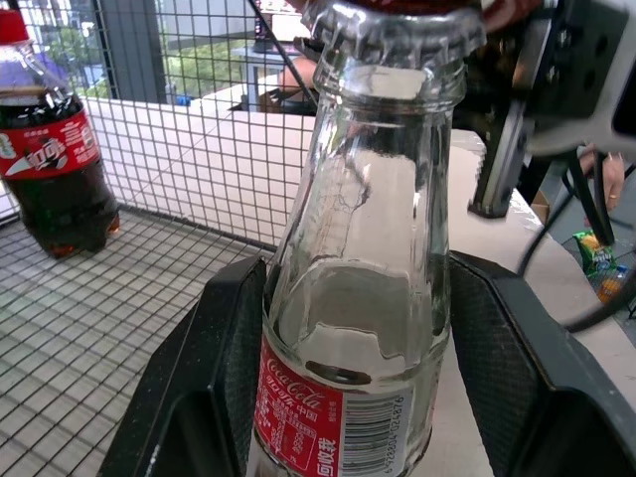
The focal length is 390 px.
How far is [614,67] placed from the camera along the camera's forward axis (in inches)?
4.97

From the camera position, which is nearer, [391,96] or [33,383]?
[391,96]

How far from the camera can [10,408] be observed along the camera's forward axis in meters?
0.18

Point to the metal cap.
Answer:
(392, 25)

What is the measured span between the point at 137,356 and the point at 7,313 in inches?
3.68

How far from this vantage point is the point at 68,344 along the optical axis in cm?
21.5

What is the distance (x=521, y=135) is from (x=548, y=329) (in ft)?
0.30

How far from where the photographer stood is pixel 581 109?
13.3cm

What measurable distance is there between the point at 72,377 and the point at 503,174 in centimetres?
22.2

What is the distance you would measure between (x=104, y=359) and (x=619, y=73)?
0.26 meters

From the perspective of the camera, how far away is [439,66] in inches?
2.95

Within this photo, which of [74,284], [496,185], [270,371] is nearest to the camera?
[270,371]

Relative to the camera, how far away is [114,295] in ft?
0.82

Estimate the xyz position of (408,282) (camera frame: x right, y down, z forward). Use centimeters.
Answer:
(1.9, 1.0, 8.5)

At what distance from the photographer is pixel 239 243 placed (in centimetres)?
30.3

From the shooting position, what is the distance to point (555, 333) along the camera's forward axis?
64mm

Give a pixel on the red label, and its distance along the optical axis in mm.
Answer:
[328, 428], 91 mm

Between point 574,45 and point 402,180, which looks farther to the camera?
point 574,45

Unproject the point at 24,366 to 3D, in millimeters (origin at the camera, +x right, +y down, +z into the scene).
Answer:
(-154, 68, 202)
